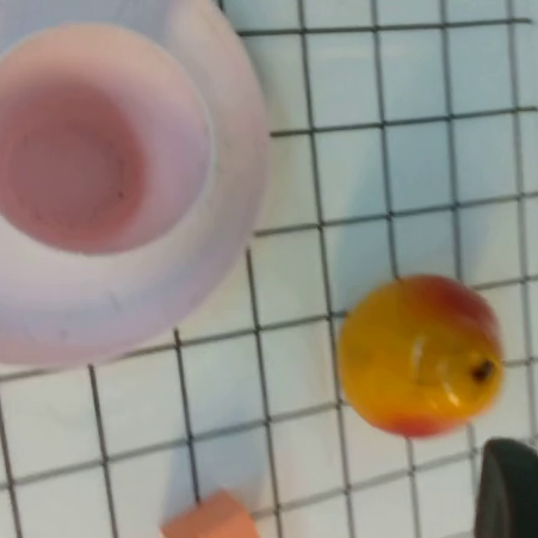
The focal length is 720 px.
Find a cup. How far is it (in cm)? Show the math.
Pixel: (93, 154)
Edge pixels: (8, 221), (172, 57)
Span in pixels = √((172 - 8)² + (221 - 57)²) = 232 px
True span ≈ 11.4 cm
Distance from the camera = focal length · true span / span in pixels = 720 · 11.4 / 232 = 35.4 cm
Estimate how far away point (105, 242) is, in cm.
36.3
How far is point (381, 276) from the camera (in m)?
0.428
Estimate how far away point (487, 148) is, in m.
0.445
